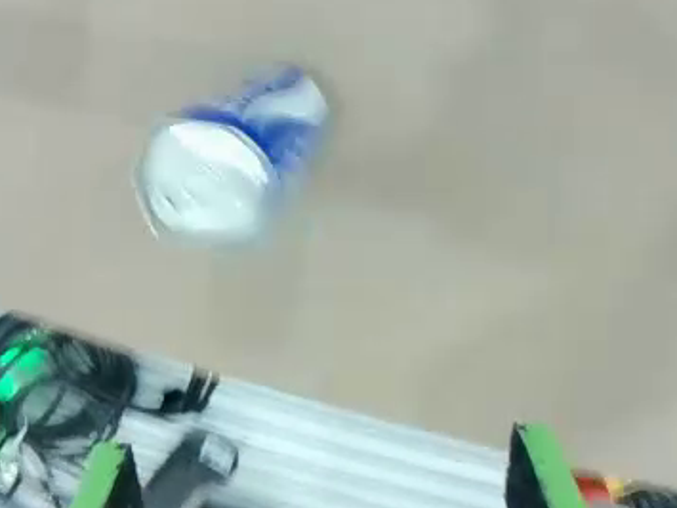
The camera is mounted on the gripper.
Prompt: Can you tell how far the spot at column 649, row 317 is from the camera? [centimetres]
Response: Estimated at 37 centimetres.

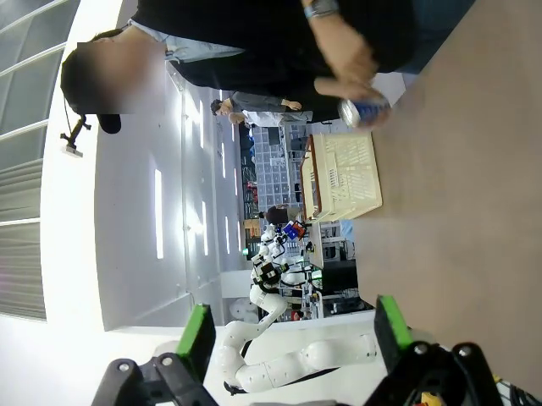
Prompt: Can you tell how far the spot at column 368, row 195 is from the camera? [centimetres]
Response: Estimated at 90 centimetres.

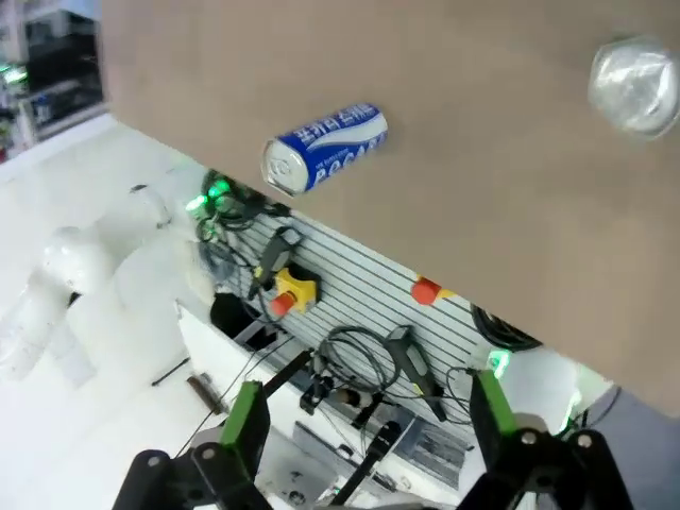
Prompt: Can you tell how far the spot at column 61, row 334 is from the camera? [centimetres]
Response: Estimated at 159 centimetres.

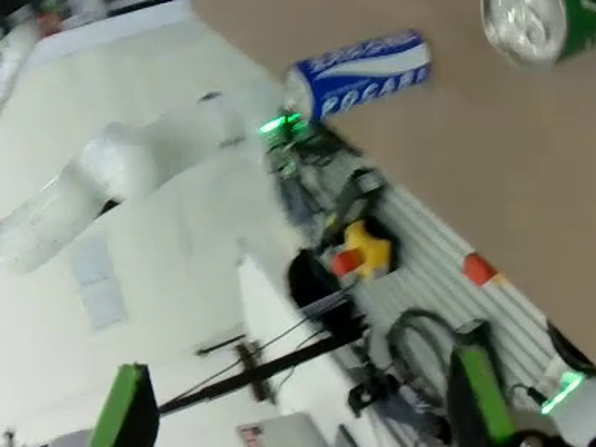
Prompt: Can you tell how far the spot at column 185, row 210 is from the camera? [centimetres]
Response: Estimated at 234 centimetres.

